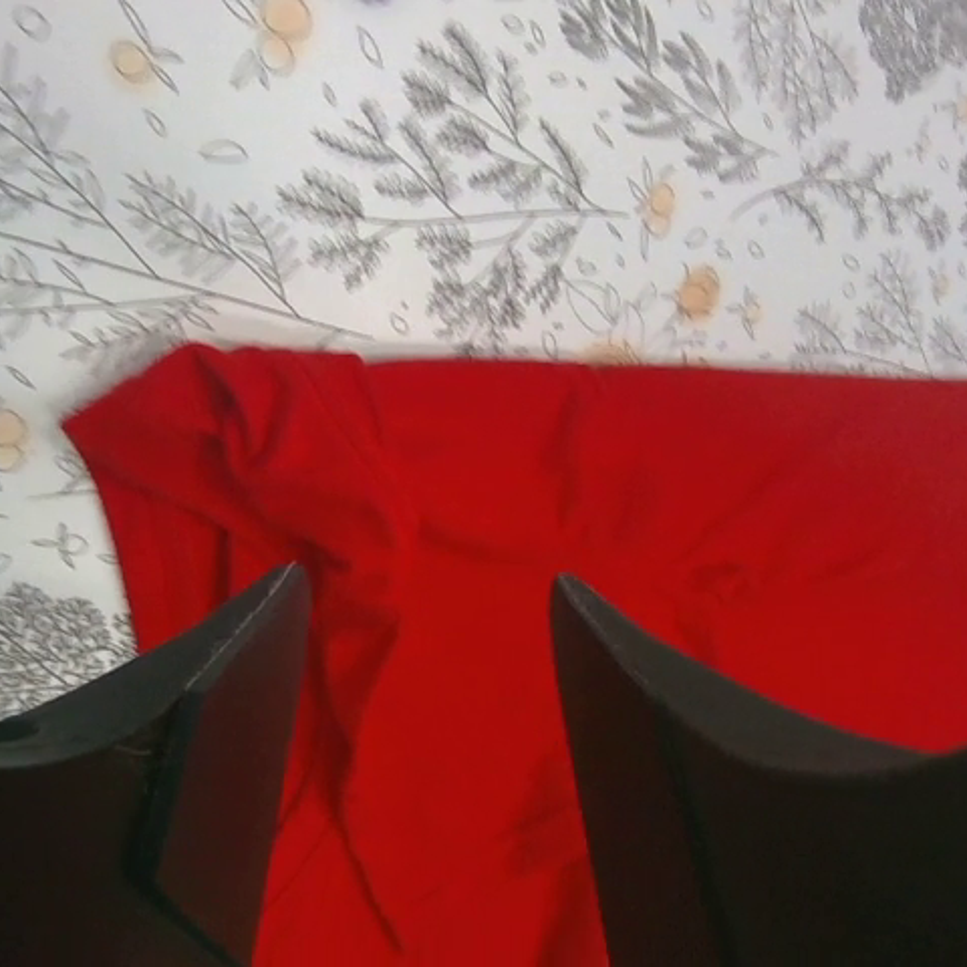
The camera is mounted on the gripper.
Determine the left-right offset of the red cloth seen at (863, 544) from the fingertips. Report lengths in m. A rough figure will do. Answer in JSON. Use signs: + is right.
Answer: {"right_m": 0.21}
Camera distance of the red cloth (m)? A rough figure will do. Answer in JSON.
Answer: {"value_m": 0.37}
